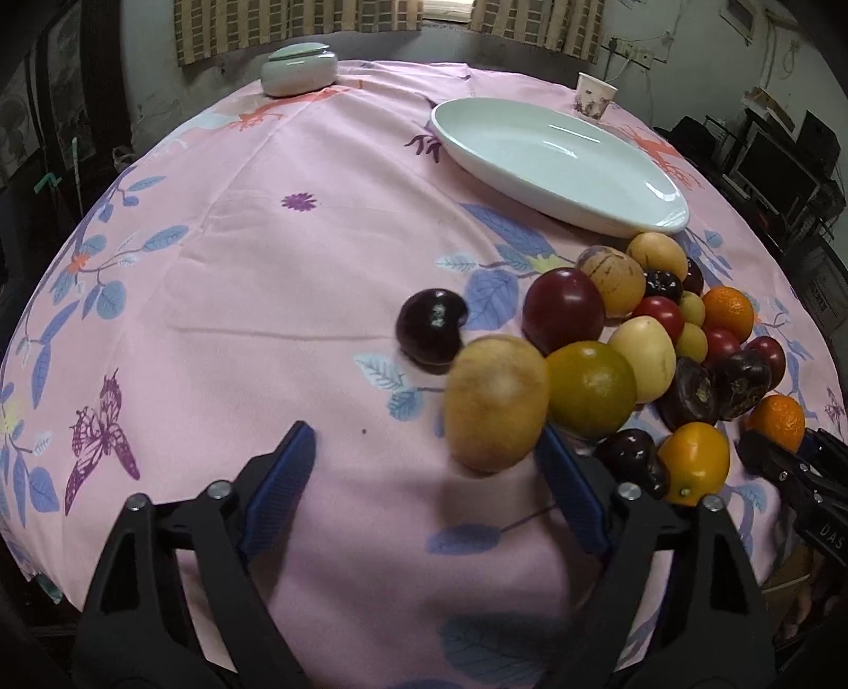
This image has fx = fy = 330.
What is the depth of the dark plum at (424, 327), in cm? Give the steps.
True span ≈ 2.7 cm
Opposite edges: (395, 322), (460, 334)
Span in the image = √((460 - 395)² + (334 - 322)²) = 66 px
Distance = focal length · true span / span in the image = 330 · 2.7 / 66 = 13.5 cm
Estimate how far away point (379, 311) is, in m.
0.152
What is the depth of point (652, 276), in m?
0.156
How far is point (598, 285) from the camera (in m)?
0.144
